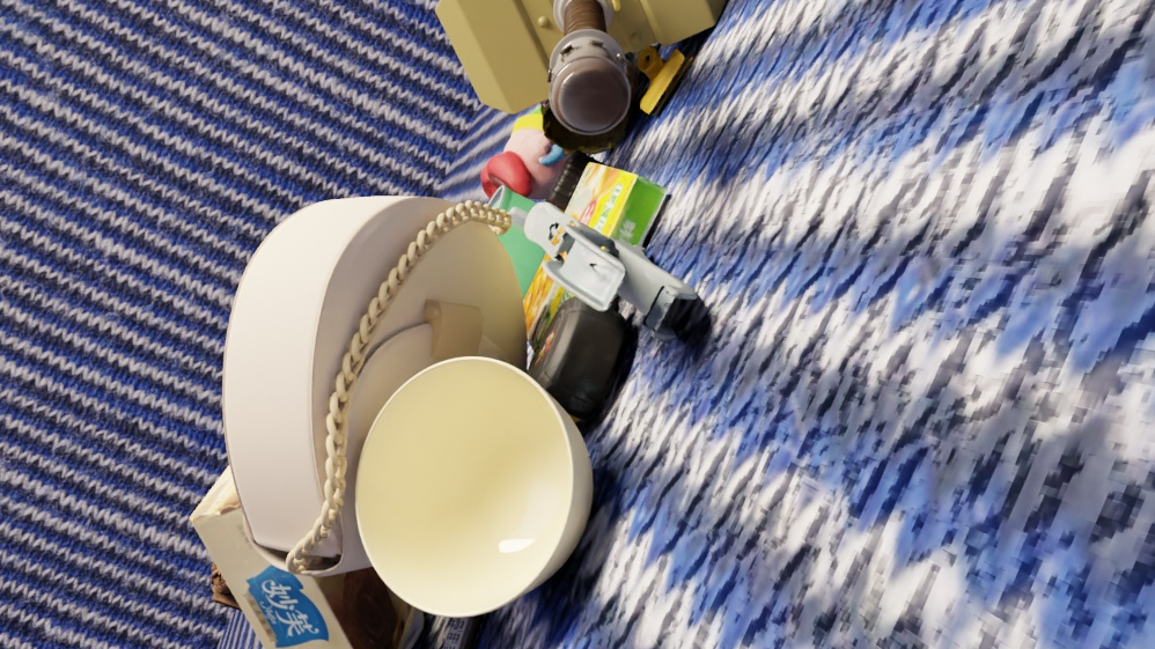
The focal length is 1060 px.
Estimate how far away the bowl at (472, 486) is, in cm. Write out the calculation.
Opposite edges: (469, 357), (469, 617)
Physical span ≈ 12.8 cm
Span in the image = 617 − 357 = 260 px
Depth = focal length × physical span / span in the image = 1060 × 12.8 / 260 = 52.2 cm
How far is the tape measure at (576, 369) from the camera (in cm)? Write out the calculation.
Opposite edges: (614, 307), (557, 402)
Physical span ≈ 6.1 cm
Span in the image = √((614 − 557)² + (402 − 307)²) = 111 px
Depth = focal length × physical span / span in the image = 1060 × 6.1 / 111 = 58.3 cm
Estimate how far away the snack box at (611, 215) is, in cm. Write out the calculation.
Opposite edges: (627, 172), (532, 344)
Physical span ≈ 13.2 cm
Span in the image = √((627 − 532)² + (344 − 172)²) = 196 px
Depth = focal length × physical span / span in the image = 1060 × 13.2 / 196 = 71.4 cm
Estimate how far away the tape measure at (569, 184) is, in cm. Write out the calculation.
Opposite edges: (587, 154), (550, 203)
Physical span ≈ 4.8 cm
Span in the image = √((587 − 550)² + (203 − 154)²) = 61 px
Depth = focal length × physical span / span in the image = 1060 × 4.8 / 61 = 83.4 cm
